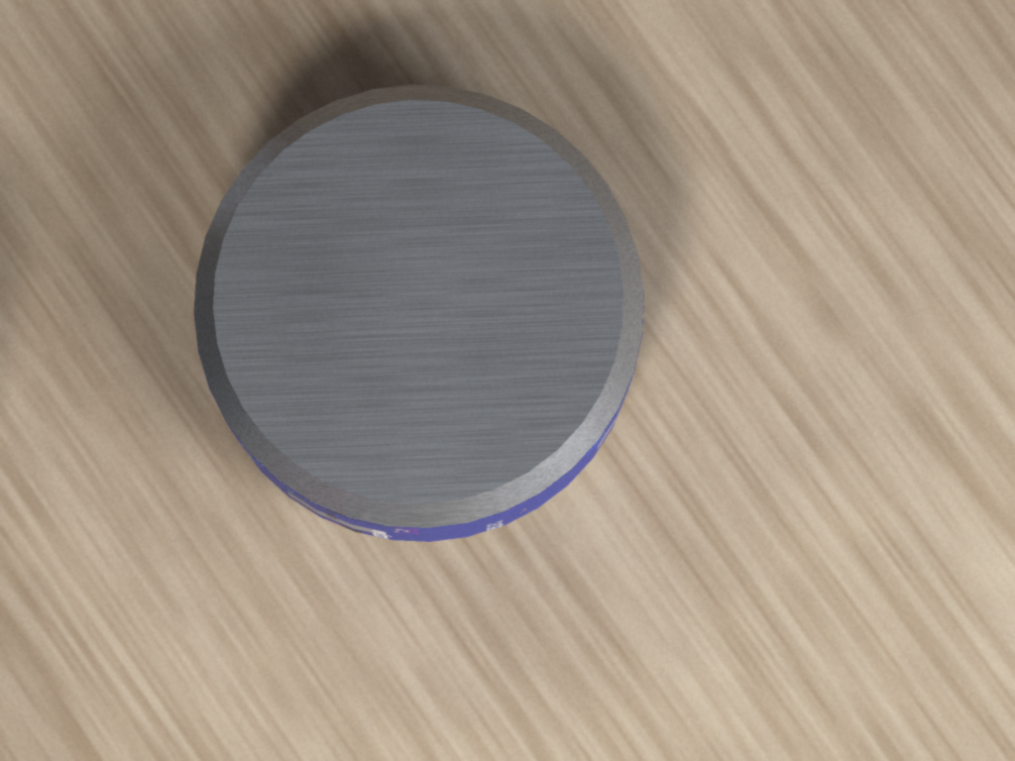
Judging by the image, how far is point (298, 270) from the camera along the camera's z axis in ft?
1.807

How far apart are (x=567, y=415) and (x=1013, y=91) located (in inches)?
4.76

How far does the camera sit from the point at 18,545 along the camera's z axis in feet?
1.895

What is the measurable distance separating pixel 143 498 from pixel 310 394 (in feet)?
0.170

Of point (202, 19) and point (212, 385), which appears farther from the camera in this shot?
point (202, 19)

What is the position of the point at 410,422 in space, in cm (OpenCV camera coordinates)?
(-1.8, 0.8, 54.6)

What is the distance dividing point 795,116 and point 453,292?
0.088m

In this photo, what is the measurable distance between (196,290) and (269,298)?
15 millimetres

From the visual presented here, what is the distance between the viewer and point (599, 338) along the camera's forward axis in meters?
0.549

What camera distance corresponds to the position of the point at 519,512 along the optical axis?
565 millimetres

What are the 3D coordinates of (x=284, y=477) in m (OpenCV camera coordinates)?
(-0.042, 0.018, 0.548)

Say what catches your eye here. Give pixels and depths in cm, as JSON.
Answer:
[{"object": "can", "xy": [419, 312], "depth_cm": 55.0}]

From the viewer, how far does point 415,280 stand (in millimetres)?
551

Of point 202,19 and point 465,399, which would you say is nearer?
point 465,399

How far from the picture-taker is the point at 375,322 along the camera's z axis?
0.549m

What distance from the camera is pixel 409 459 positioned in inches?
21.47

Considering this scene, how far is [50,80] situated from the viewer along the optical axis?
59.2 cm
